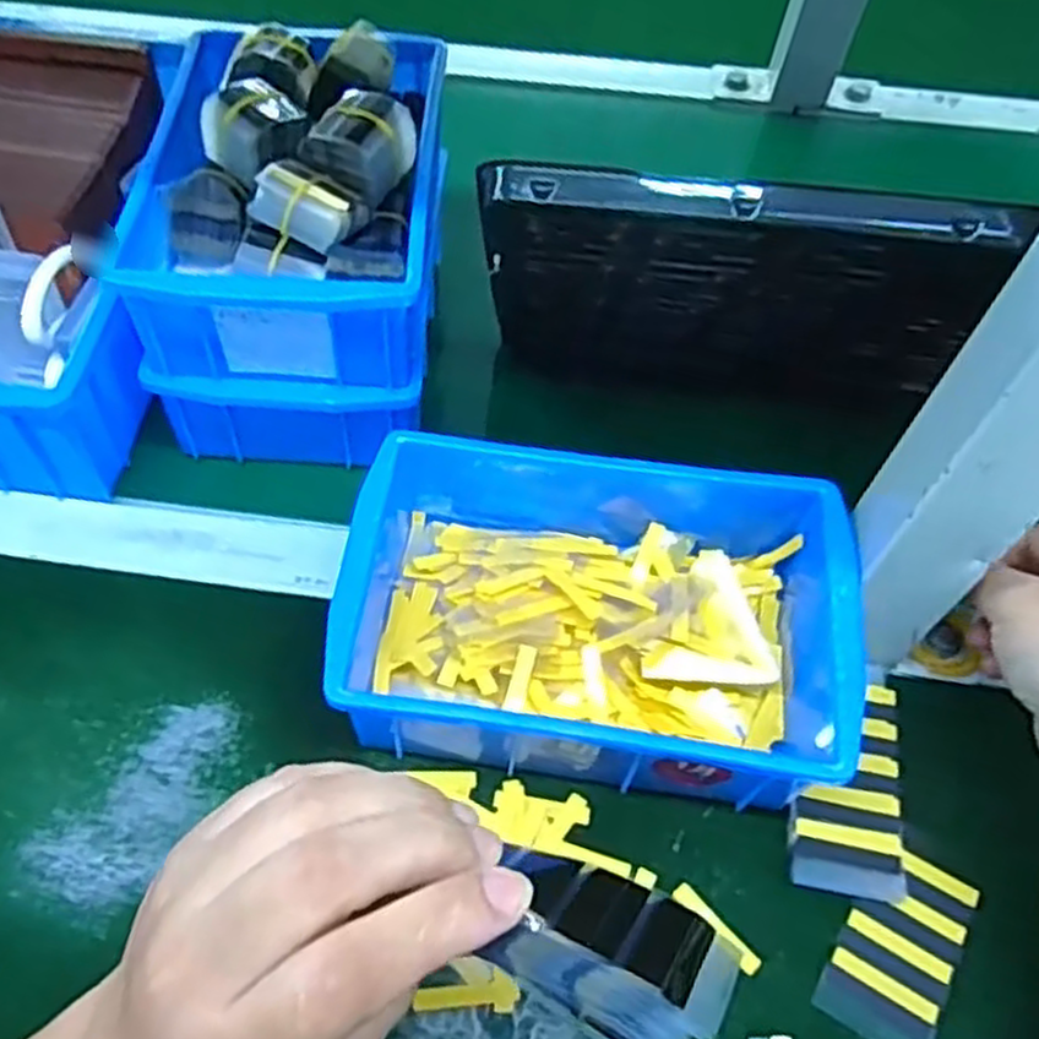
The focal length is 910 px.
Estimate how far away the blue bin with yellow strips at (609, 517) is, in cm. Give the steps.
Edges: (329, 605), (869, 666)
Actual span ≈ 23.5 cm
Apparent span = √((869 - 329)² + (666 - 605)²) = 543 px
Depth = focal length × actual span / apparent span = 910 × 23.5 / 543 = 39.4 cm
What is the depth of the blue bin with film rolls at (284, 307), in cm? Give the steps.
Edges: (229, 28), (229, 378)
Actual span ≈ 16.9 cm
Apparent span = 378 - 28 = 350 px
Depth = focal length × actual span / apparent span = 910 × 16.9 / 350 = 43.9 cm
